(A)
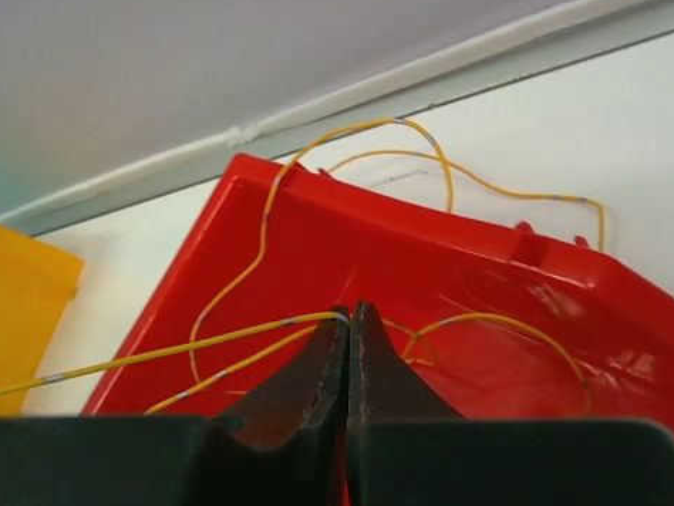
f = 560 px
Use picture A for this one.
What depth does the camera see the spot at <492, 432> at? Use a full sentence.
Measured from the camera, the spot at <492, 432> is 3.3 cm away.

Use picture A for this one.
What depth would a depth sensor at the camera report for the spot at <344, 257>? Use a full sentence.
The spot at <344, 257> is at a depth of 23.9 cm.

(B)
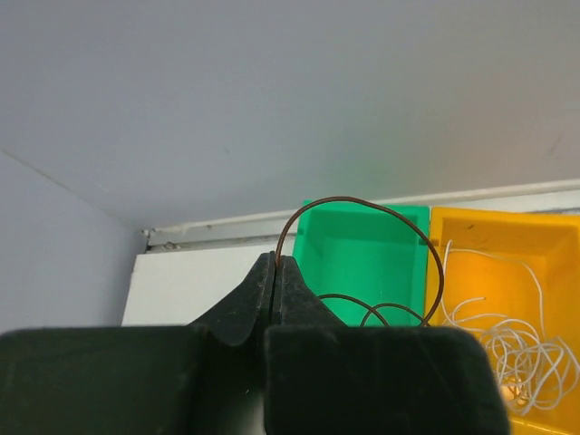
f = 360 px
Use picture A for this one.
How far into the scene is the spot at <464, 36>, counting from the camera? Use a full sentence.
Relative to the camera, the spot at <464, 36> sits at a depth of 28.5 cm.

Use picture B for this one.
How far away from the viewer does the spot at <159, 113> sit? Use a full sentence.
The estimated depth of the spot at <159, 113> from the camera is 29.8 cm.

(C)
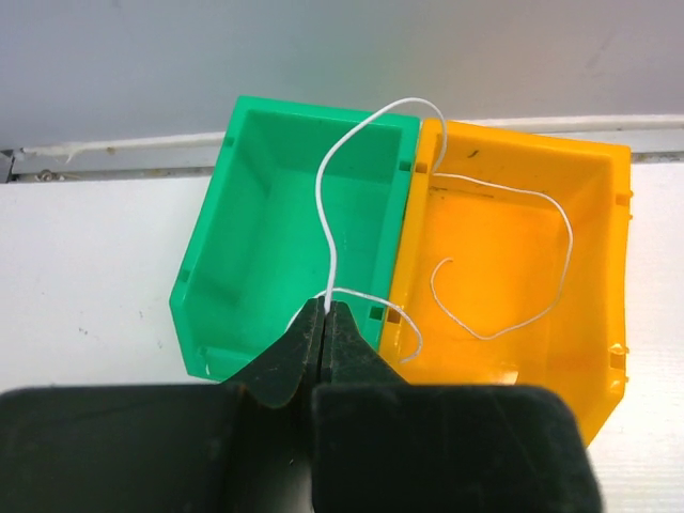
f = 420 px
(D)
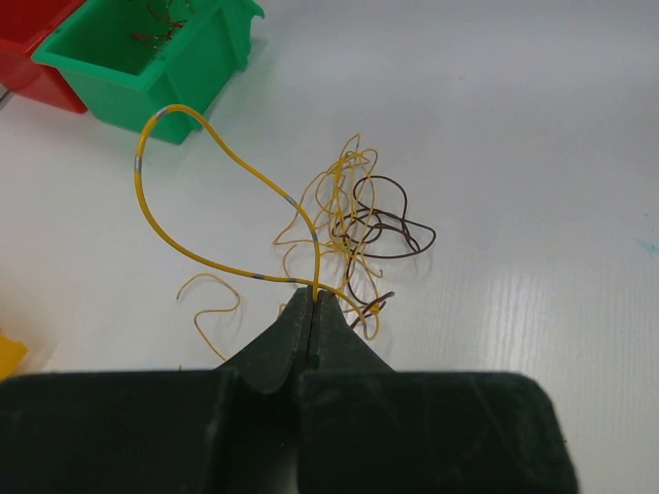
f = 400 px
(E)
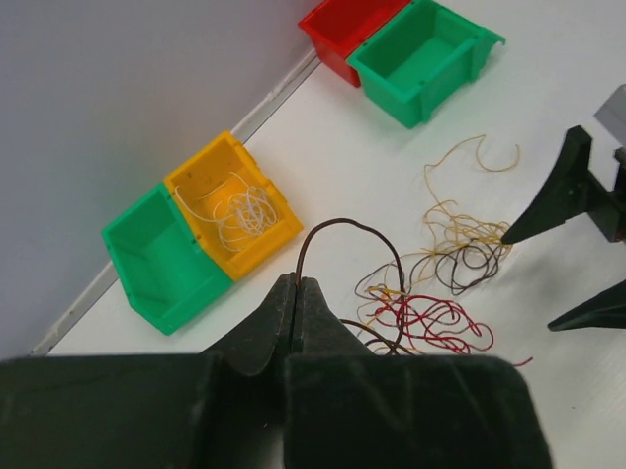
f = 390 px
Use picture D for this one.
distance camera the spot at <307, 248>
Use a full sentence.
The spot at <307, 248> sits 32.2 cm from the camera.

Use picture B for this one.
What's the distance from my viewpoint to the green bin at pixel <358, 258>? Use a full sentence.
Along the camera's viewing axis, the green bin at pixel <358, 258> is 39.0 cm out.

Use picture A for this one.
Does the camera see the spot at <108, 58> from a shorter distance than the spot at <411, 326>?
No.

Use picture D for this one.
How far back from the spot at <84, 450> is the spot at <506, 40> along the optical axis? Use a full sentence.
Measured from the camera, the spot at <506, 40> sits behind the spot at <84, 450> by 38.8 cm.

